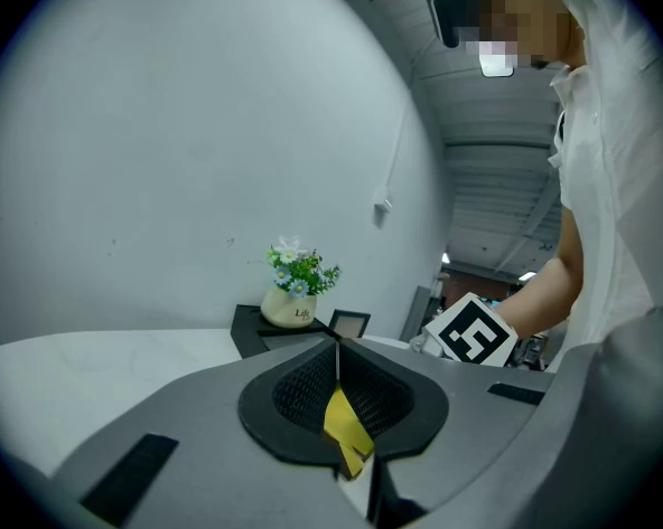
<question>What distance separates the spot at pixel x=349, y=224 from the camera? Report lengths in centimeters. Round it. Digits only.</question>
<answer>61</answer>
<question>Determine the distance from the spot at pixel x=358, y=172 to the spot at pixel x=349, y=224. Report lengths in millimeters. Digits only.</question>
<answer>198</answer>
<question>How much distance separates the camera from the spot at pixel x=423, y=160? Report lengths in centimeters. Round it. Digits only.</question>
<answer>97</answer>
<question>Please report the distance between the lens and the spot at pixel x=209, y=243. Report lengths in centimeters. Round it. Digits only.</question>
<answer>32</answer>
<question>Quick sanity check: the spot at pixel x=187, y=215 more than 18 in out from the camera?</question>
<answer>Nope</answer>
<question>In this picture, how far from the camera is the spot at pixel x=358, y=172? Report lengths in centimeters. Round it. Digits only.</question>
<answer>57</answer>
